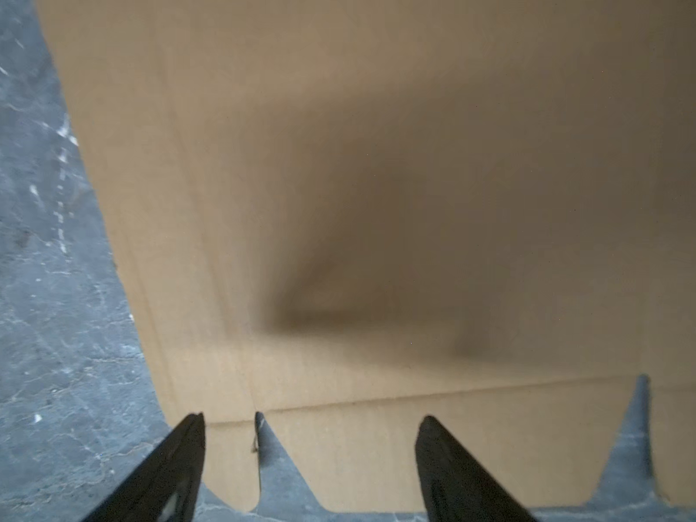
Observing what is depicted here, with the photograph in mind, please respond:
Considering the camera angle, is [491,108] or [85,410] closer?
[491,108]

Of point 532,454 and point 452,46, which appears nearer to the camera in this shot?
point 452,46

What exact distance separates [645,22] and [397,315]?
0.117 m

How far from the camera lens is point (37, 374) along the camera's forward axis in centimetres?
13.8

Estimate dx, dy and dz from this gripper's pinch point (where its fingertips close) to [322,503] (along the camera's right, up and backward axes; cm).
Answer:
(0.0, -6.6, -5.7)

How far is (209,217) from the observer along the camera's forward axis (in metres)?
0.117

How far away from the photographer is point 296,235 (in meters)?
0.118

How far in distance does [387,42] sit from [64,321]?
18.7cm

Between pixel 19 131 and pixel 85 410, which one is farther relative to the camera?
pixel 85 410

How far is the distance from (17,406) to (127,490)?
16.8 centimetres

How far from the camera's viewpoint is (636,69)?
0.107 metres

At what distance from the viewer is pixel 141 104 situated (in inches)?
4.23

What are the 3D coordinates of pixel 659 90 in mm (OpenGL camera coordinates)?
(98, 51, -108)

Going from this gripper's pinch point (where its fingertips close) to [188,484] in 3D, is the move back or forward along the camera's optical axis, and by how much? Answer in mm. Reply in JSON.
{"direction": "back", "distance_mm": 17}

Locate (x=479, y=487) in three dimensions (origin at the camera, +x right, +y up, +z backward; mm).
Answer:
(28, -46, -67)

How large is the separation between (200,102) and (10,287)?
0.443 feet

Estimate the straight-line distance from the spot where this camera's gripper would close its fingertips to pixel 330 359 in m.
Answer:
0.039

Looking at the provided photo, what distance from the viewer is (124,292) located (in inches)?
4.96

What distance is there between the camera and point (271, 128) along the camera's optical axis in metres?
0.109

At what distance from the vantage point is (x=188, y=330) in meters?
0.130

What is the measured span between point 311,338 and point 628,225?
0.406 feet

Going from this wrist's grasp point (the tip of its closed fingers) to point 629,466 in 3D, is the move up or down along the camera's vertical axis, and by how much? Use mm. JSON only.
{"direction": "down", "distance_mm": 30}

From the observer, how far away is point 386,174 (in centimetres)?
11.3

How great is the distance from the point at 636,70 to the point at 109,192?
7.77 inches

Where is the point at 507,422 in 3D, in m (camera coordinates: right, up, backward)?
(0.068, -0.066, -0.137)
